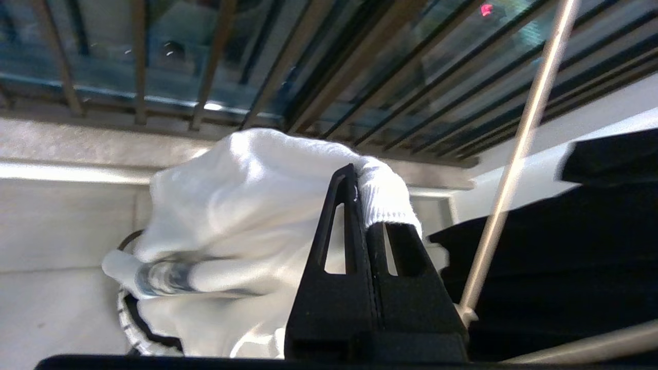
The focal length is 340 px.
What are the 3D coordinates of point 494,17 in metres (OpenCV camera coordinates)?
(0.316, -0.329, 0.643)

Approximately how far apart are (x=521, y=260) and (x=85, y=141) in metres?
1.101

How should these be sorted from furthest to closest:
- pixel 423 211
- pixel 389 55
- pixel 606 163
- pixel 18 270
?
pixel 423 211 → pixel 18 270 → pixel 389 55 → pixel 606 163

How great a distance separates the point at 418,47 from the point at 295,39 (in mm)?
260

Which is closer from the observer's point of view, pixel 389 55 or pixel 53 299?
pixel 389 55

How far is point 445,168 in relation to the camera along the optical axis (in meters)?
1.337

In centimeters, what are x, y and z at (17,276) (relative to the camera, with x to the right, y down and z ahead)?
(-91.6, 26.1, 96.5)

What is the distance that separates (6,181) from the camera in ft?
3.198

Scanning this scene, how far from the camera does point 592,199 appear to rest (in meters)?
0.588

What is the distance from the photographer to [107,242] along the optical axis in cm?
108.6

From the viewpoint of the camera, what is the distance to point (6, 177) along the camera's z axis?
0.968 m

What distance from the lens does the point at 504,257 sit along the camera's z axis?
705 millimetres

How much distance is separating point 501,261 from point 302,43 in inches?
24.11

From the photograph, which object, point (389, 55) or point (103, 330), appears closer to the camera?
point (389, 55)

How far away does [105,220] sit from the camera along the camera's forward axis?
1.090 meters

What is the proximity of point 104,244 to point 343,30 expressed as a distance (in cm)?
100.7

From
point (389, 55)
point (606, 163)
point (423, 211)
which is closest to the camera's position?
point (606, 163)

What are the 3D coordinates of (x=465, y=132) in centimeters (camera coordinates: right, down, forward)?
(45.4, -18.5, 112.1)

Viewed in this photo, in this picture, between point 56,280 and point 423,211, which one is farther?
point 423,211

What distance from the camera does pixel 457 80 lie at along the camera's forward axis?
0.841 metres

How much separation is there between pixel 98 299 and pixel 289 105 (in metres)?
0.890

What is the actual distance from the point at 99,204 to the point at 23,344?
429 mm

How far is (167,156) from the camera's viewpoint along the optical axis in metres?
0.988
